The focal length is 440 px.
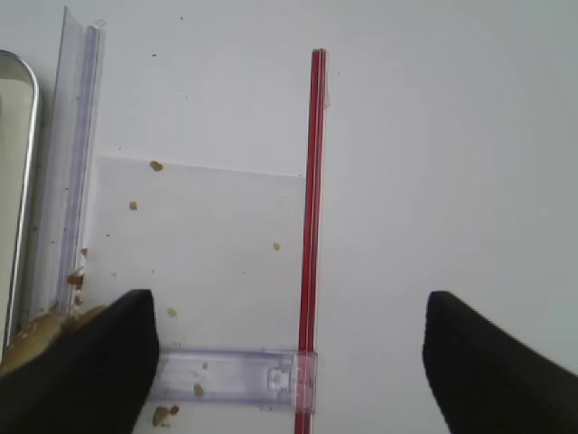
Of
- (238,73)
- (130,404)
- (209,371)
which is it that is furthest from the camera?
(238,73)

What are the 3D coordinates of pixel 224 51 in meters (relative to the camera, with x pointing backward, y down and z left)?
(-0.325, -0.112, 0.049)

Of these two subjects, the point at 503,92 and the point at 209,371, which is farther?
the point at 503,92

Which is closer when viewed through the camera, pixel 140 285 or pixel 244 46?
pixel 140 285

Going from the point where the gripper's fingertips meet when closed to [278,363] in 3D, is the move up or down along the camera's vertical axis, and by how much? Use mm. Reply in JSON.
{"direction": "down", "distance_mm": 75}

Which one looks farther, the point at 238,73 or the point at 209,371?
the point at 238,73

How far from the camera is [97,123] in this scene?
313 millimetres

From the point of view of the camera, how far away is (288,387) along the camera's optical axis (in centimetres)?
29.8

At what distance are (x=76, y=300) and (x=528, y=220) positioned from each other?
321 millimetres

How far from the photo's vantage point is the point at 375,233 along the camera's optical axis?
0.314 m

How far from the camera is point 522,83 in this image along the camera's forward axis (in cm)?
33.6

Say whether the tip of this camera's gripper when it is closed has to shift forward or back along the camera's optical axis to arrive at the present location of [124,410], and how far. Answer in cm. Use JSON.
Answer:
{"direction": "back", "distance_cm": 1.9}

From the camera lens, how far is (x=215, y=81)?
322mm

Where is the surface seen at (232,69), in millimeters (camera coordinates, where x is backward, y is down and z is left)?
(-324, -98, 43)

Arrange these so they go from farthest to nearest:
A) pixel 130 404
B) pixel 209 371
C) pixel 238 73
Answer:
pixel 238 73
pixel 209 371
pixel 130 404

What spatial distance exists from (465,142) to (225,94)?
0.180m

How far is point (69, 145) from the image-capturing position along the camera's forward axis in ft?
1.009

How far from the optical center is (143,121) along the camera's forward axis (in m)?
0.315

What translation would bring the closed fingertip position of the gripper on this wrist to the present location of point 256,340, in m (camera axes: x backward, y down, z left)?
(-0.181, 0.060, 0.024)

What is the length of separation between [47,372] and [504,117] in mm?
337

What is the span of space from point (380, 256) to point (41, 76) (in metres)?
0.271

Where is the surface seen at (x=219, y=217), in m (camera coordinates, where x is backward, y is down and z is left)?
(-0.309, 0.010, 0.050)

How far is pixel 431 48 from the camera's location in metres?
0.335

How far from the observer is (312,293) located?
0.306m

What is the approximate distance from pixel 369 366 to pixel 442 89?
0.208m

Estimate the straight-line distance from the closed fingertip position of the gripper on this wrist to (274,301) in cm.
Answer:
18.9

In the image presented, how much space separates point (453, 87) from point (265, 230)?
0.579 feet
